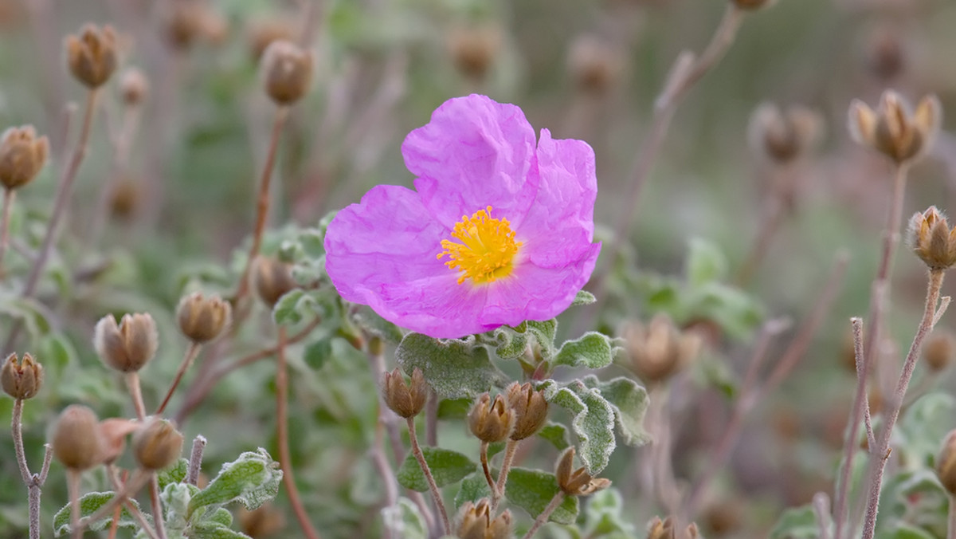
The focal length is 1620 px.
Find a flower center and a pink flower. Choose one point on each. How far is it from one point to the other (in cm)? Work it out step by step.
Flower center: at (481, 247), depth ≈ 27.0 cm
Pink flower: at (472, 225), depth ≈ 26.9 cm
Gap across the image ≈ 0.4 cm
Depth gap = 27.0 - 26.9 = 0.1 cm
Straight-line distance = sqrt(gap across the image^2 + depth gap^2) = sqrt(0.4^2 + 0.1^2) = 0.4 cm
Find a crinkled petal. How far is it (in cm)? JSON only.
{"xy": [560, 204], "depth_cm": 26.0}
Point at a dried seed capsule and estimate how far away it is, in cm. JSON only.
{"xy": [897, 127], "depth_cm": 28.4}
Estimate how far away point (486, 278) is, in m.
0.272
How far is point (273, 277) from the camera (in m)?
0.277
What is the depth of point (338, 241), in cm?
25.6
